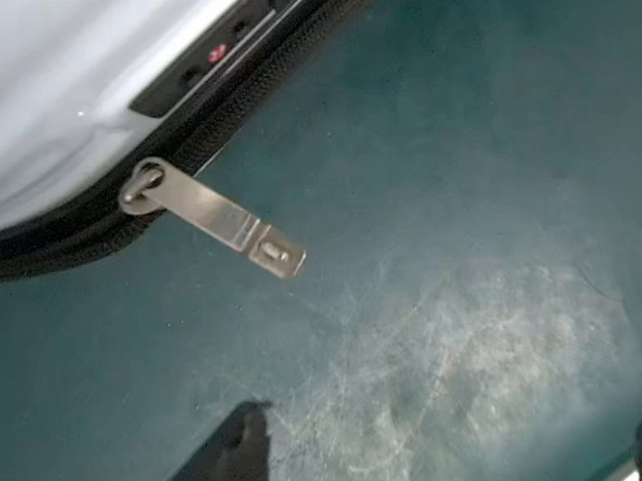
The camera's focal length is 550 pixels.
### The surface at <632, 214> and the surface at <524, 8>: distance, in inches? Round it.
5 in

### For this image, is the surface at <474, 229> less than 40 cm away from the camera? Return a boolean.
true

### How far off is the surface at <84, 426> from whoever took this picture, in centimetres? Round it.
28 cm

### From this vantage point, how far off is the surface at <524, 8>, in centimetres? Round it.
28 cm

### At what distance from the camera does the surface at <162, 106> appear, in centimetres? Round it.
15 cm

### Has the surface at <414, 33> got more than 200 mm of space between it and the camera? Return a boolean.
true

